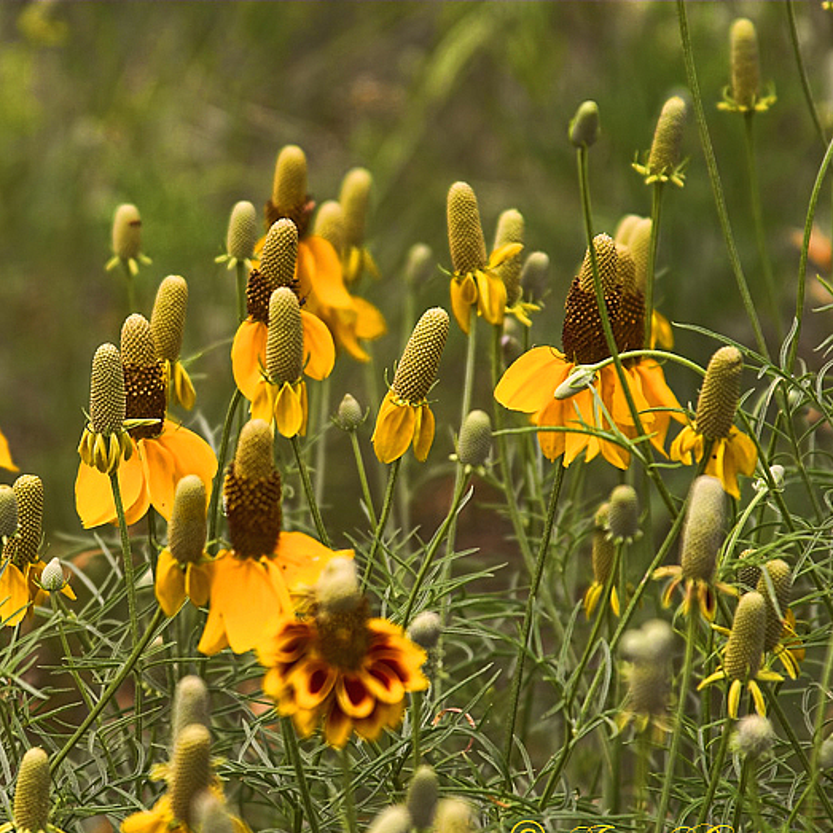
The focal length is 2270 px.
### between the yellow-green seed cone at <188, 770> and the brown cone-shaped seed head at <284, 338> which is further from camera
the brown cone-shaped seed head

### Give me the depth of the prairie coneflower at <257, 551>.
525 millimeters

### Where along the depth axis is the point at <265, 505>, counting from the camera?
522 millimeters

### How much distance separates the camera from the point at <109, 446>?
547 millimeters

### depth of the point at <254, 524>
521 millimeters

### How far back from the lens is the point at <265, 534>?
522 millimeters

